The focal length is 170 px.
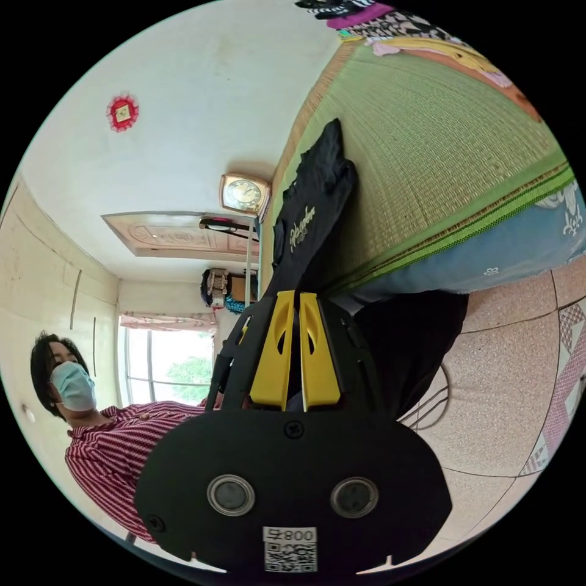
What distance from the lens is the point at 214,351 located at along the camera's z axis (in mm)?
3263

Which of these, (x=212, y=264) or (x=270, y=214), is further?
(x=212, y=264)

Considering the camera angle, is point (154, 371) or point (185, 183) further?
point (154, 371)

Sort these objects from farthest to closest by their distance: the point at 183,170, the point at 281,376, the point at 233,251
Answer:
the point at 233,251 > the point at 183,170 > the point at 281,376

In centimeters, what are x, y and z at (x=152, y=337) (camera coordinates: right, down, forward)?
(-346.9, 94.4, 322.7)

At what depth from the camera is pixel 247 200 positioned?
1.356 metres

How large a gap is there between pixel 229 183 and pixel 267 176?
0.314 m

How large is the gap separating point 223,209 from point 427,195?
1722 millimetres

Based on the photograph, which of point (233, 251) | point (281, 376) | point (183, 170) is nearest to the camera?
point (281, 376)

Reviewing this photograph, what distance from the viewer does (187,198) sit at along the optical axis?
4.336ft

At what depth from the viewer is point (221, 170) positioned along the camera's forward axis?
1.079 meters

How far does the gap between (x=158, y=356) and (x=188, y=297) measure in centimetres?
172.1

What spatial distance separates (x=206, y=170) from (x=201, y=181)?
14.2cm

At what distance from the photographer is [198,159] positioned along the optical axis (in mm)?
930

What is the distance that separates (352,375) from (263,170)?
1.525 meters

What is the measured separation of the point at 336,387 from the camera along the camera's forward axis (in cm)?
6.4

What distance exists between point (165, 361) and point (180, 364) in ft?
1.320

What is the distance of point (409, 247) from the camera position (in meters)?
0.215

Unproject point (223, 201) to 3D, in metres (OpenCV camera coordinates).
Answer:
(-0.664, -0.902, 1.346)

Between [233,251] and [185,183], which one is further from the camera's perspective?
[233,251]

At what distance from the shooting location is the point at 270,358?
7.4 centimetres

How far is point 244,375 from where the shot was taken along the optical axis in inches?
2.58

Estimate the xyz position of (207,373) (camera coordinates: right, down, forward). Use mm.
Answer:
(-2057, 1740, 3441)
